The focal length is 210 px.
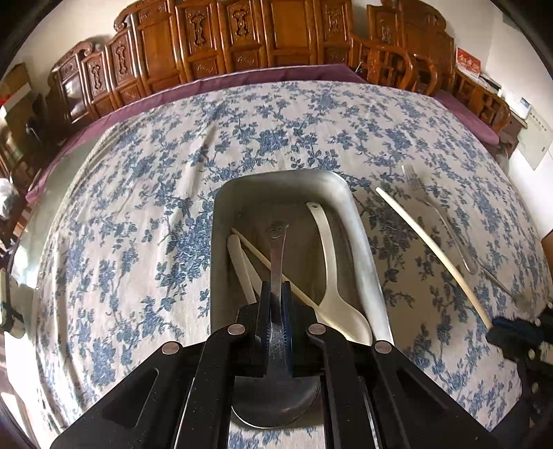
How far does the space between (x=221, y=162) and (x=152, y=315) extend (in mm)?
219

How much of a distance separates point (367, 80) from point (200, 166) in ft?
3.066

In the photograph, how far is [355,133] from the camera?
31.1 centimetres

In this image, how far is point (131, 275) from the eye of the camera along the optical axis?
0.205 m

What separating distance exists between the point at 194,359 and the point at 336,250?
170 mm

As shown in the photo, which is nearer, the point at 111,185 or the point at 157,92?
the point at 111,185

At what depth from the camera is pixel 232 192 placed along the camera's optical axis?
19.7cm

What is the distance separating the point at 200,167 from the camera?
0.932ft

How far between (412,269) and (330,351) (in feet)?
0.589

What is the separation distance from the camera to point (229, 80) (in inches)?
29.68

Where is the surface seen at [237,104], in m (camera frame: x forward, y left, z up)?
(0.385, 0.081, 0.278)

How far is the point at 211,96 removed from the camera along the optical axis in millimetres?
428

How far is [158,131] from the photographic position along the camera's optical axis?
36.2cm

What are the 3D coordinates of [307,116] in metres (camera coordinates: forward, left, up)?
(0.344, -0.058, 0.218)

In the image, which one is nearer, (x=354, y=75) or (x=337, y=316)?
(x=337, y=316)

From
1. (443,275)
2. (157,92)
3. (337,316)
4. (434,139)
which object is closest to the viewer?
(337,316)

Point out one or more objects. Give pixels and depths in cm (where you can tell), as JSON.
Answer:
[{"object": "held chopstick", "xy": [435, 250]}, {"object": "fork", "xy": [412, 179], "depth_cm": 25.6}, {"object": "grey metal tray", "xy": [359, 235], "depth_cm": 16.7}, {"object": "blue floral cloth", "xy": [145, 214], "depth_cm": 24.8}, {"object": "white plastic spoon", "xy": [332, 276], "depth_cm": 17.7}, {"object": "metal spoon", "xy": [277, 256], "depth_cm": 13.7}]

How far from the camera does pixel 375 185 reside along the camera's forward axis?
25.1cm
